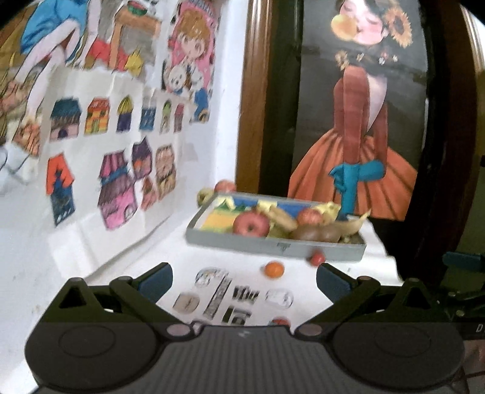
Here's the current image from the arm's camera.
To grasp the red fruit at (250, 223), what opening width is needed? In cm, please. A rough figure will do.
5 cm
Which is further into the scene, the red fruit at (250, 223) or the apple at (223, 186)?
The apple
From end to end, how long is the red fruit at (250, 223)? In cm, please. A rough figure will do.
7 cm
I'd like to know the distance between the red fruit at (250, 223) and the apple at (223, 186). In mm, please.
284 mm
